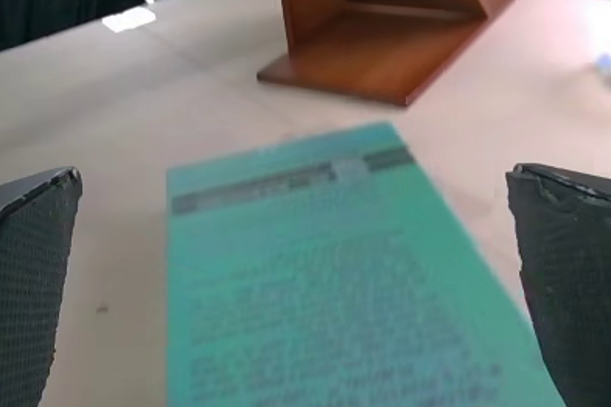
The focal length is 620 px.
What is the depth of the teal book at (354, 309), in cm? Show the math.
True span ≈ 16.9 cm
Endpoints: (168, 314), (514, 306)
Span in the image = sqrt((514 - 168)^2 + (314 - 306)^2) = 346 px
Distance from the camera = focal length * true span / span in the image = 620 * 16.9 / 346 = 30.3 cm
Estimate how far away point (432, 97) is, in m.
0.496
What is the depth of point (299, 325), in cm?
29.9
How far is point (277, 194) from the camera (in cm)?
39.2
